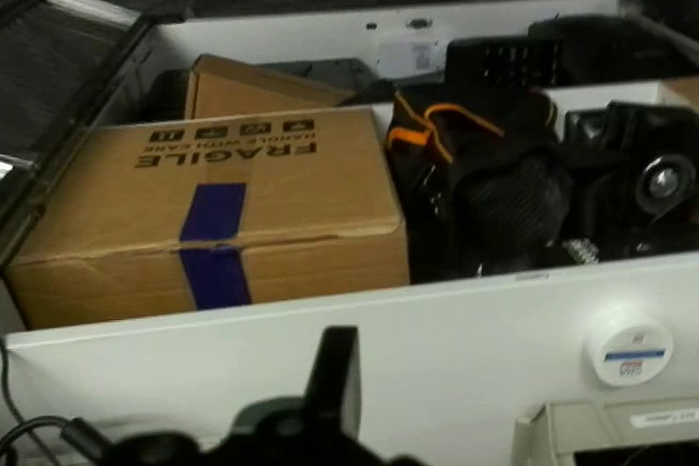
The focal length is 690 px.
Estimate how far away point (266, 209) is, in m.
0.623
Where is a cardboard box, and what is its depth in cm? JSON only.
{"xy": [217, 212], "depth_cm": 61.6}
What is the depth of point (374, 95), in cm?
95.0
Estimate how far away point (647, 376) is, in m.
0.564
